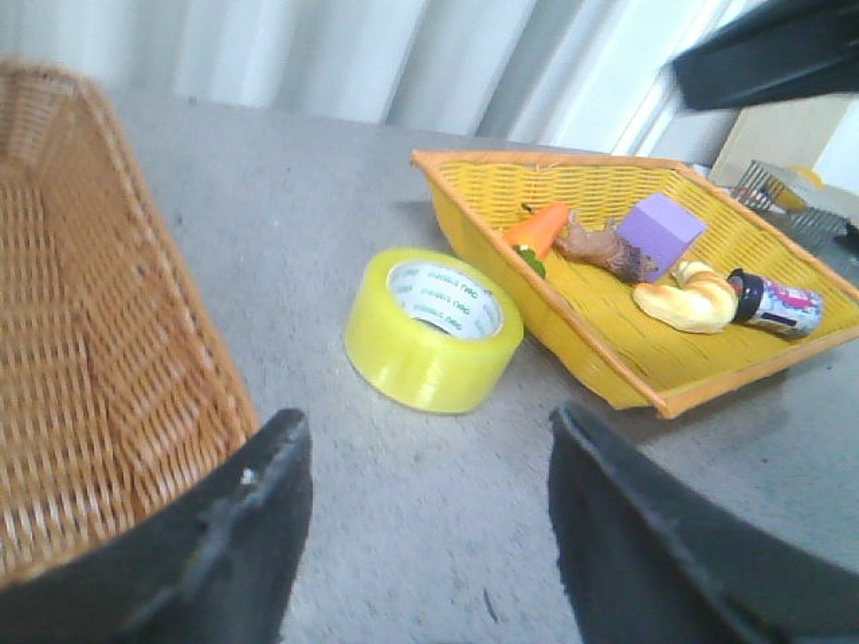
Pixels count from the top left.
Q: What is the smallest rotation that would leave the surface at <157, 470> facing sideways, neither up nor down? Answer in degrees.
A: 32 degrees
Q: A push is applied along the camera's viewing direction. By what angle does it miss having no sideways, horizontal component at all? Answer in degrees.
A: 53 degrees
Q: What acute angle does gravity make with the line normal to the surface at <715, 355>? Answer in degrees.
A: 3 degrees
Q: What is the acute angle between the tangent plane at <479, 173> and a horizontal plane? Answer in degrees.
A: 64 degrees
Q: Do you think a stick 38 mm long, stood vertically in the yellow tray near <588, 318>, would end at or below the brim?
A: Yes
